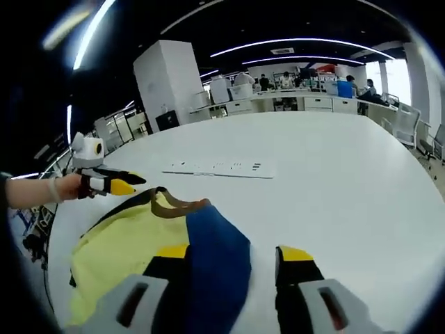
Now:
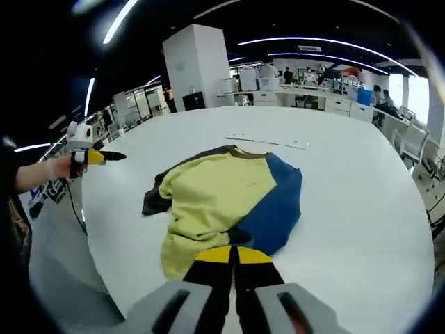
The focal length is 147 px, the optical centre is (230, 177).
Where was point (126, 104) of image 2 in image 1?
[107, 130]
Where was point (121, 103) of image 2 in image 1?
[102, 129]
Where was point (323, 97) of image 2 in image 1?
[301, 97]
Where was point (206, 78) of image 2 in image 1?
[179, 96]
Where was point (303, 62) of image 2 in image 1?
[278, 67]
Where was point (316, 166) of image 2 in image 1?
[290, 220]
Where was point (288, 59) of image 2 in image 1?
[262, 66]
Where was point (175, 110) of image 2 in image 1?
[151, 132]
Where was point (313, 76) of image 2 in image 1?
[290, 79]
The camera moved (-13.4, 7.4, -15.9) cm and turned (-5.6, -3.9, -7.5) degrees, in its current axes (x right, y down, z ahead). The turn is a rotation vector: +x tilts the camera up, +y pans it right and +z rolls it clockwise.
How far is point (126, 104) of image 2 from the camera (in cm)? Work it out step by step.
In image 1: (107, 130)
Lens distortion: too large to triangulate
Depth by eye ≈ 406.3 cm
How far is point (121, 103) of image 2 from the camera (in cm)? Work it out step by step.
In image 1: (102, 129)
Lens distortion: too large to triangulate
Depth by eye ≈ 388.1 cm
